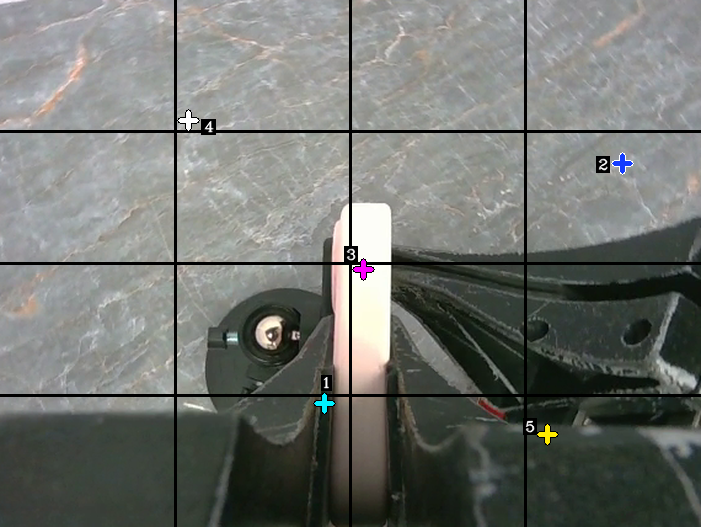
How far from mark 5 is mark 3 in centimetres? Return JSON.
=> {"answer_cm": 7.3}
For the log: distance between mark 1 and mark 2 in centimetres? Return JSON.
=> {"answer_cm": 45.1}
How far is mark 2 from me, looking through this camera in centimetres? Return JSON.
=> {"answer_cm": 44.0}
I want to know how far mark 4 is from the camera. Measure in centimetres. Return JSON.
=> {"answer_cm": 40.4}
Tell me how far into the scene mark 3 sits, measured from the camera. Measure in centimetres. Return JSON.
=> {"answer_cm": 10.5}
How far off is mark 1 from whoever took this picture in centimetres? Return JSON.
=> {"answer_cm": 9.2}
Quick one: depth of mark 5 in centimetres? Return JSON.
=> {"answer_cm": 3.3}
